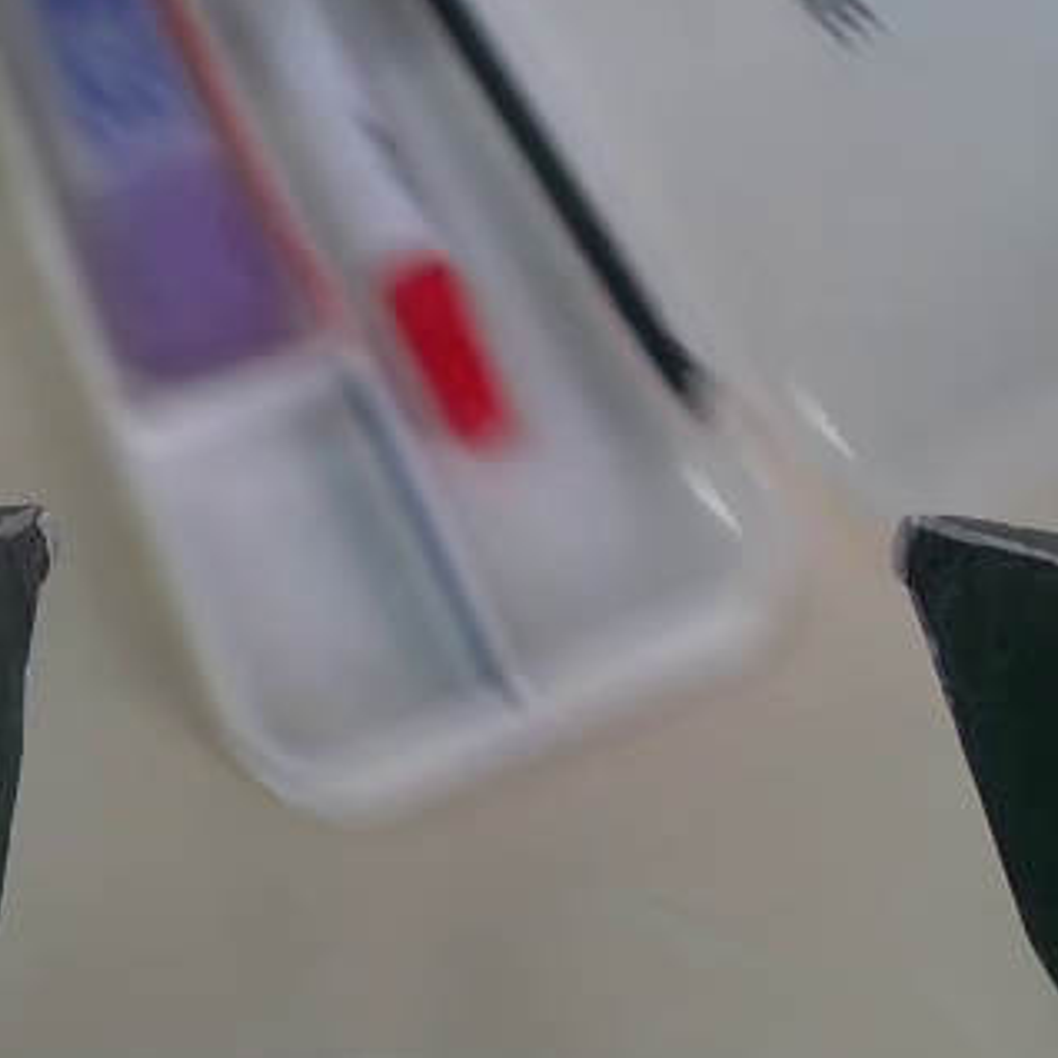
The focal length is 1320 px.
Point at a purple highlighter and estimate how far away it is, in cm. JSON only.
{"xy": [177, 251], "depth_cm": 21.0}
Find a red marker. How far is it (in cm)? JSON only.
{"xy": [384, 234], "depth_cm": 21.5}
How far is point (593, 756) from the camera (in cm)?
18.7
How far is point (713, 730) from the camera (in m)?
0.188
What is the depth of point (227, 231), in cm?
21.3
